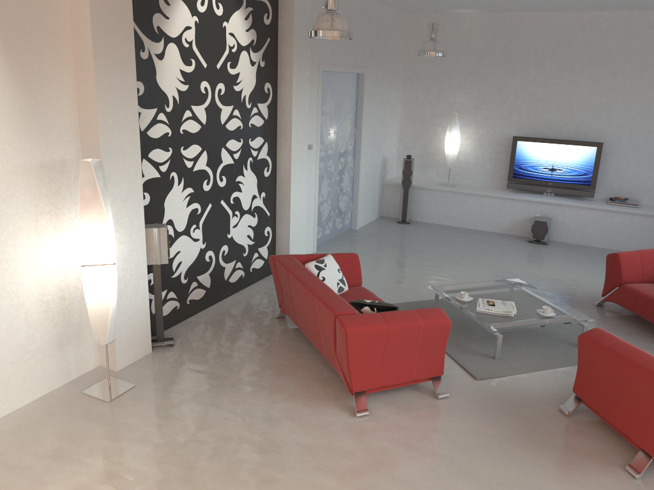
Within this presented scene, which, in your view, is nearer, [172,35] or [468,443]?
[468,443]

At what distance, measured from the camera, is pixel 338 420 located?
411 cm

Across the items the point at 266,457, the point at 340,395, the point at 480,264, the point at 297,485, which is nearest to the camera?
the point at 297,485

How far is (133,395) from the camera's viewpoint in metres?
4.32

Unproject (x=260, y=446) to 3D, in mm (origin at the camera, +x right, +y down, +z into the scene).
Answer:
(-446, 1346, 3782)

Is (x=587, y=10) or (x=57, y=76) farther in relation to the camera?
(x=587, y=10)

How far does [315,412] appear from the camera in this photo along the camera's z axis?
13.7 feet

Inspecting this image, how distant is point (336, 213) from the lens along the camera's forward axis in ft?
28.8

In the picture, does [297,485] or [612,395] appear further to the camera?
[612,395]

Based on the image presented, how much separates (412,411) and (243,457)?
1.32 meters

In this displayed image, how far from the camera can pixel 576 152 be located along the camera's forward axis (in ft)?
29.4

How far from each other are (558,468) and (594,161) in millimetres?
6484

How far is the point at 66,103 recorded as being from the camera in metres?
4.05

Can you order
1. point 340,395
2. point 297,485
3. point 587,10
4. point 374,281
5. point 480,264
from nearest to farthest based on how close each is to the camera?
point 297,485, point 340,395, point 374,281, point 480,264, point 587,10

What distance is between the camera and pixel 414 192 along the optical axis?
32.7ft

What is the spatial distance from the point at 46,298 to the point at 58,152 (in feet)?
3.51

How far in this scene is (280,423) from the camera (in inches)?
159

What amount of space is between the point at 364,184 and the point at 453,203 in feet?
5.30

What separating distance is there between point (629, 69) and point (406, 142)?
371 cm

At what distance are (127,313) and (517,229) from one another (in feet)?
22.0

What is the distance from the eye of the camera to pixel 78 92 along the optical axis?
411 centimetres

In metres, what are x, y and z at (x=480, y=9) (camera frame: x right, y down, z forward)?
(2.43, -3.72, 8.94)

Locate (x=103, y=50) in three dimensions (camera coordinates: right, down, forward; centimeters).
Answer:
(-159, -138, 403)
